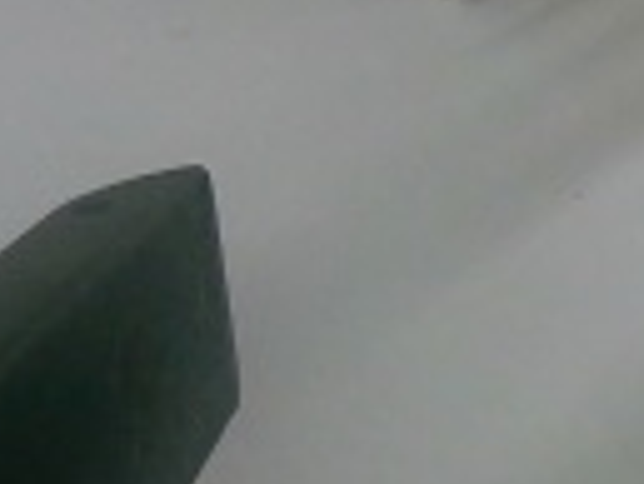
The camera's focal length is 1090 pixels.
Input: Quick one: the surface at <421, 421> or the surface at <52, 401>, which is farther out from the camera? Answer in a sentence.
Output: When the surface at <52, 401> and the surface at <421, 421> are compared by camera distance, the farther is the surface at <421, 421>.
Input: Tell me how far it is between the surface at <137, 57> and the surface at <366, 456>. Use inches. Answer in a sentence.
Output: A straight line from the surface at <137, 57> to the surface at <366, 456> would be 3.4 in long.
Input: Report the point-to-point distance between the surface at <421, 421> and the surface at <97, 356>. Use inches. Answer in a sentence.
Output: Taking depth into account, the surface at <421, 421> and the surface at <97, 356> are 4.0 in apart.
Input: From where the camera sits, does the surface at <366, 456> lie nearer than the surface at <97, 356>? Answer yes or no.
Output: no
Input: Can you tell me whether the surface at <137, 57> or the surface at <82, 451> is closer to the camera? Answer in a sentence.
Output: Comparing the surface at <137, 57> and the surface at <82, 451>, the smaller distance from the camera belongs to the surface at <82, 451>.
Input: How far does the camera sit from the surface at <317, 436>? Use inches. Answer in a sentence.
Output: In this image, the depth of the surface at <317, 436> is roughly 6.9 in.
